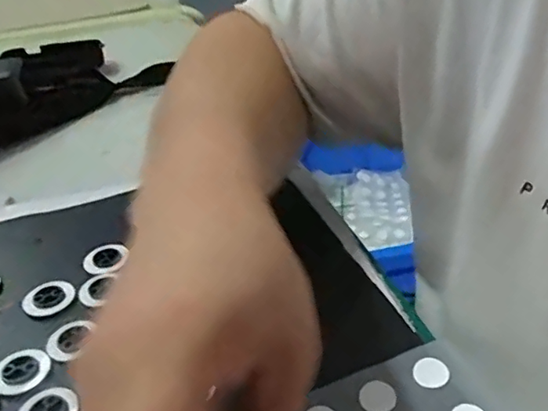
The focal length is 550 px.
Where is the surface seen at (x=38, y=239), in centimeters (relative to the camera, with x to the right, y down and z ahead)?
(-16.6, 2.4, 40.7)

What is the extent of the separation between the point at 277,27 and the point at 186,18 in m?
0.538

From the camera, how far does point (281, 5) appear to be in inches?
13.76

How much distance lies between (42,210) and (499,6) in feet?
1.117

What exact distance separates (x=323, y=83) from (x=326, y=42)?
0.96 inches

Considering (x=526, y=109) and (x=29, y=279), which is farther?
(x=29, y=279)

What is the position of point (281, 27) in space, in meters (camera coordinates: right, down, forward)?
(0.005, -0.110, 0.346)

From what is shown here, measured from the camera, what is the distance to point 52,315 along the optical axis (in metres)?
0.329

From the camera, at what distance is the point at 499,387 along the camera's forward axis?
253 mm

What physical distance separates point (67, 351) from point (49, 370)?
0.016 m

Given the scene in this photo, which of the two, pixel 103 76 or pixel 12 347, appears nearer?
pixel 12 347

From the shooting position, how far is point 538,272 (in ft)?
0.827

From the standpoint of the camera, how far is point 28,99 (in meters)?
0.561

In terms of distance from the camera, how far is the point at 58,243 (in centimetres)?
40.8

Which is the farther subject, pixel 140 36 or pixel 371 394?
pixel 140 36

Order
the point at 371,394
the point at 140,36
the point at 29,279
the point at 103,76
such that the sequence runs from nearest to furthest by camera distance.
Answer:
1. the point at 371,394
2. the point at 29,279
3. the point at 103,76
4. the point at 140,36

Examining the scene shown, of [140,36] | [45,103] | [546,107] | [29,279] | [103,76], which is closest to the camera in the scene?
[546,107]

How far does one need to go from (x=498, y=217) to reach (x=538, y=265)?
0.098ft

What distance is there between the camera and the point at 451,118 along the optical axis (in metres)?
0.296

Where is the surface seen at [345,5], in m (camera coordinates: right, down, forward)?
(0.041, -0.114, 0.316)

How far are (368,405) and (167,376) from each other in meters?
0.138

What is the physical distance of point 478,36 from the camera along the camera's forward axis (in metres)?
0.257

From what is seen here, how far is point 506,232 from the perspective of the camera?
0.861ft
